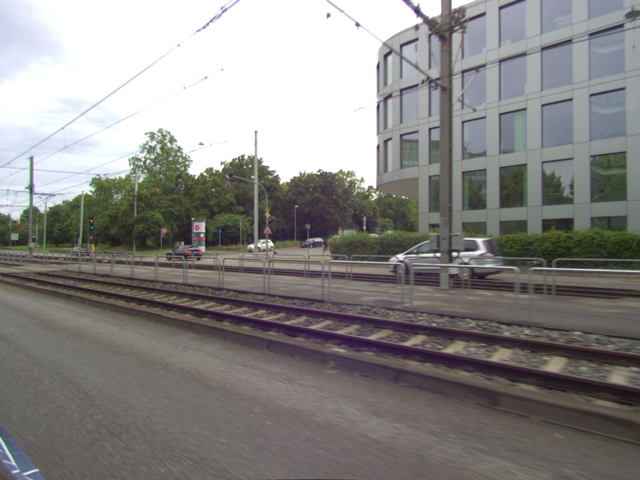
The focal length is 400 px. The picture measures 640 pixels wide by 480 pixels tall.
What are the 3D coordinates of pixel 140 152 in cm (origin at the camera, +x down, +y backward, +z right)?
(-1447, -6723, -3049)

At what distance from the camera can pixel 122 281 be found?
53.2ft

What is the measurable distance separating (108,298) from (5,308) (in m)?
2.24

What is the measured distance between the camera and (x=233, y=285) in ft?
40.1

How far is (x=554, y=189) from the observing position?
2473 centimetres

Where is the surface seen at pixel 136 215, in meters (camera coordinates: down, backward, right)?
(-3.22, -54.28, -25.12)

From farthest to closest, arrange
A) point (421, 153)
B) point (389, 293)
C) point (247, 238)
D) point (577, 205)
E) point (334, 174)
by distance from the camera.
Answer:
point (334, 174) → point (247, 238) → point (421, 153) → point (577, 205) → point (389, 293)

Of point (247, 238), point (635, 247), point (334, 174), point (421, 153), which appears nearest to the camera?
point (635, 247)

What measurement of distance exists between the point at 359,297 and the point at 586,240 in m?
14.2

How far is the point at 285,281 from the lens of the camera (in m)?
13.5

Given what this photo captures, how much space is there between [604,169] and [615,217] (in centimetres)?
279

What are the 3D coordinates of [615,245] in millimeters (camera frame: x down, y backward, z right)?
(260, -18574, 13585)

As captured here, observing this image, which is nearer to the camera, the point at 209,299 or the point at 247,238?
the point at 209,299

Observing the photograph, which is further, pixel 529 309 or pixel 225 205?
pixel 225 205

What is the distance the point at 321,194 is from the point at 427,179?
40.6 m

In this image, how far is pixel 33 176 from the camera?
44880mm

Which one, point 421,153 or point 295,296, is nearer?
point 295,296

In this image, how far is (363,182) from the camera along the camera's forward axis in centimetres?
7834

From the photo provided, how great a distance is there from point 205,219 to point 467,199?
4031 cm

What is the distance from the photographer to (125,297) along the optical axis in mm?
10734

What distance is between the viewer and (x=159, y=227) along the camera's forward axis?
52810mm

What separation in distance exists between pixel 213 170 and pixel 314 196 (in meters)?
17.1

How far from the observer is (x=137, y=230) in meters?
51.9
